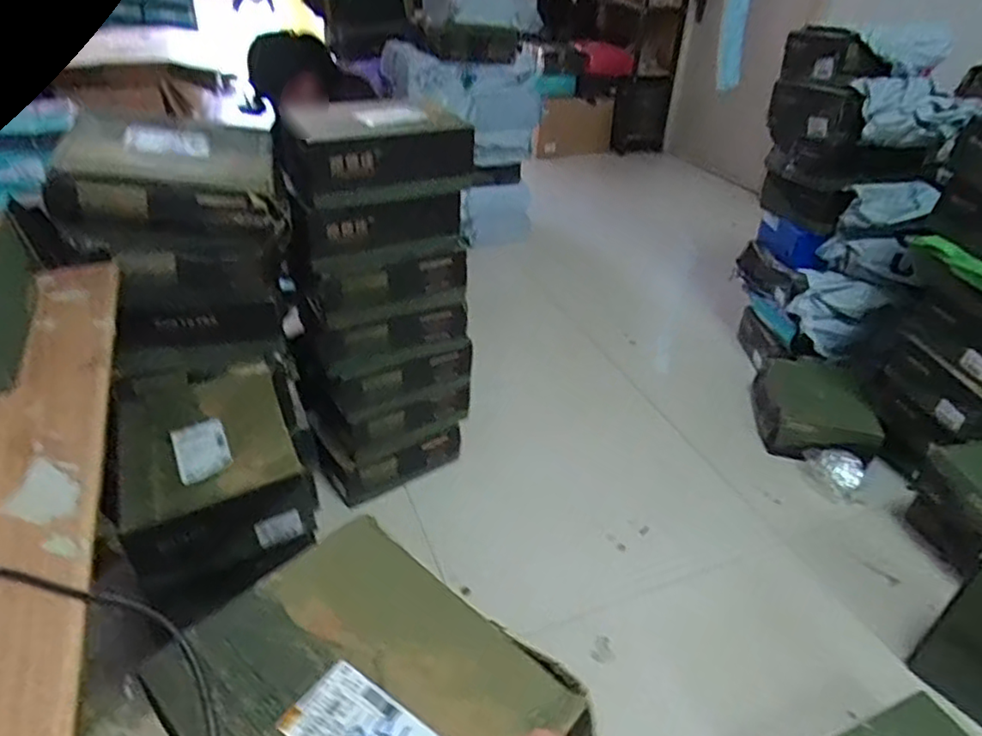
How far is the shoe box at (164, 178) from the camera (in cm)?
110.2
